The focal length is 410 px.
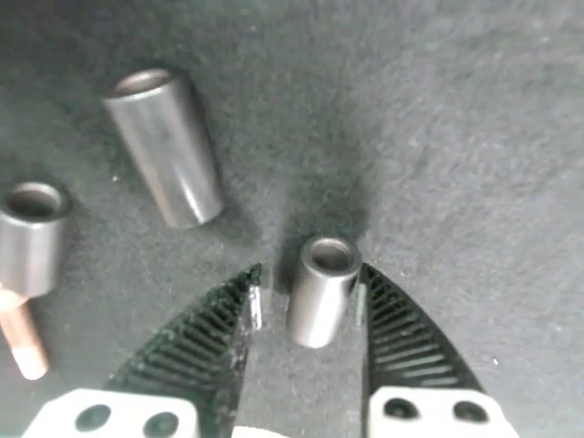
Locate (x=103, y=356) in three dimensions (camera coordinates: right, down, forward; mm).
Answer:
(-74, 58, 168)

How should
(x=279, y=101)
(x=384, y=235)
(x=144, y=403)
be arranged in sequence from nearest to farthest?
(x=144, y=403) < (x=279, y=101) < (x=384, y=235)

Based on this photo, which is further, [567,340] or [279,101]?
[567,340]

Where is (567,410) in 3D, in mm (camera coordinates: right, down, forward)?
(115, 81, 168)

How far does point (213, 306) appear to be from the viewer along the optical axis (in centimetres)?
10.8

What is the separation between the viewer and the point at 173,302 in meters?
0.14

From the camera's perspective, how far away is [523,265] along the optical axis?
0.12 m

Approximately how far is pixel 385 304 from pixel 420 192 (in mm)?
31

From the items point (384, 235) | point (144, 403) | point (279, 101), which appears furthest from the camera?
point (384, 235)

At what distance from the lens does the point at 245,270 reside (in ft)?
0.42

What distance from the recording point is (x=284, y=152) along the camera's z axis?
0.345 feet

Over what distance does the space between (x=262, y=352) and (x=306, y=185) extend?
7.9 cm

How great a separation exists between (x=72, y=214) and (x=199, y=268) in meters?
0.04

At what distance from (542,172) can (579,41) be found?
0.104 ft

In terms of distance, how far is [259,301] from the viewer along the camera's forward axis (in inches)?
4.66

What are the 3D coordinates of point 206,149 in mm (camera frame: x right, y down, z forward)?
(-20, -16, 103)

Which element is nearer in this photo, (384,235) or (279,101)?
(279,101)

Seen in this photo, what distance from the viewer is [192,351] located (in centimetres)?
9.3

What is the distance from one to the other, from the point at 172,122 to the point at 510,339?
0.13 meters

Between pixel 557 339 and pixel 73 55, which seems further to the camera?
pixel 557 339

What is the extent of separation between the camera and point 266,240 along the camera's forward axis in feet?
0.41

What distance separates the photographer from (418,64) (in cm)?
9.0

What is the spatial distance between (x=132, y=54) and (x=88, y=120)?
2.2 cm
